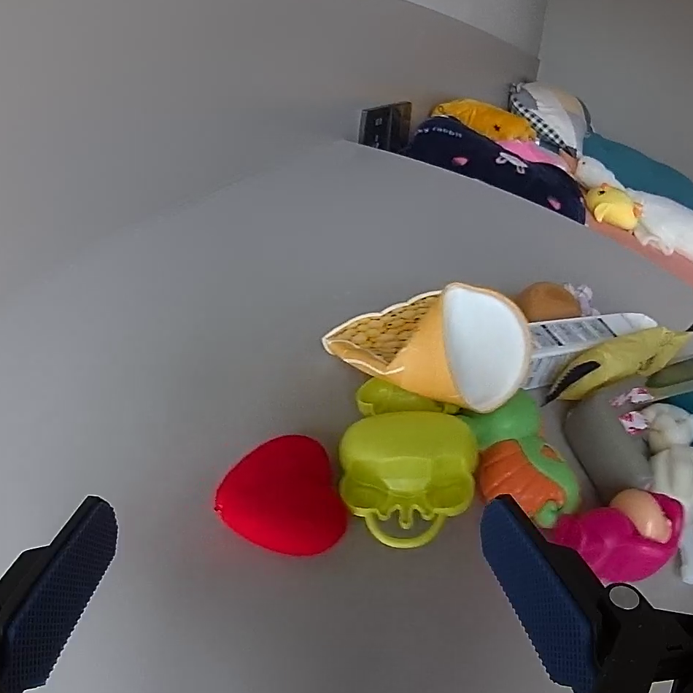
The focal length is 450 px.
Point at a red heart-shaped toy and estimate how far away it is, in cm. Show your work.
Location: (276, 499)
Edge pixels: (223, 522), (333, 483)
Apparent size = √((333 - 223)² + (522 - 483)²) = 117 px
Physical size ≈ 4.3 cm
Depth = focal length · physical size / apparent size = 450 · 4.3 / 117 = 16.5 cm
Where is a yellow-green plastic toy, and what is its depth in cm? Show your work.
Location: (405, 462)
Edge pixels: (341, 479), (474, 479)
Apparent size = 474 - 341 = 133 px
Physical size ≈ 5.1 cm
Depth = focal length · physical size / apparent size = 450 · 5.1 / 133 = 17.3 cm
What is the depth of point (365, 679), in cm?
13.0
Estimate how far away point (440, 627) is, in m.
0.143
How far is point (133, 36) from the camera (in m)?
0.221
